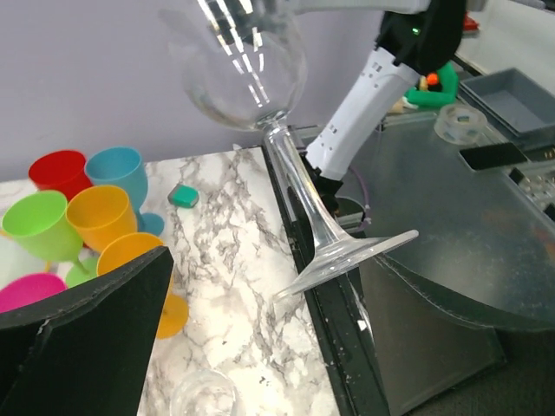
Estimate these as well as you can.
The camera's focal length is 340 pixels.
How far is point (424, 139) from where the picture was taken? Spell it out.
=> Eighty-five centimetres
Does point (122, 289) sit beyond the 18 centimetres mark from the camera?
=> No
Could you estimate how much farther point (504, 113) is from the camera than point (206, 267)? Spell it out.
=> One hundred sixty-five centimetres
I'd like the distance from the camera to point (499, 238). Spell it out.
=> Sixty-five centimetres
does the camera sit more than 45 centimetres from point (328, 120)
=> Yes
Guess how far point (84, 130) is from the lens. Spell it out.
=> Seventy-four centimetres
